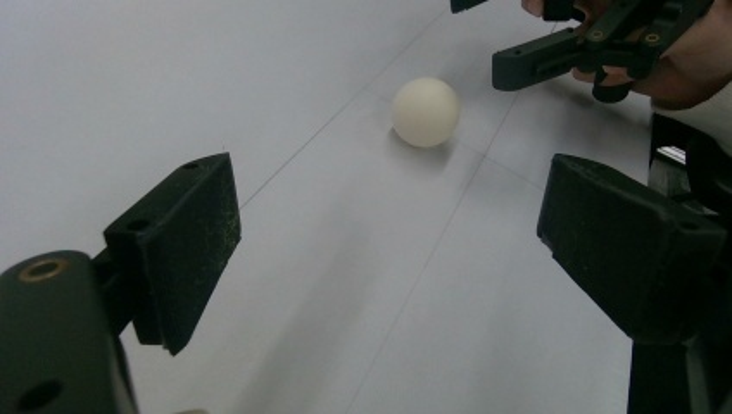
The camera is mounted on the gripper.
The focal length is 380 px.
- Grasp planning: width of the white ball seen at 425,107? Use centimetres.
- 3.7 cm.
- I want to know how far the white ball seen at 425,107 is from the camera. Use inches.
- 8.1 in.
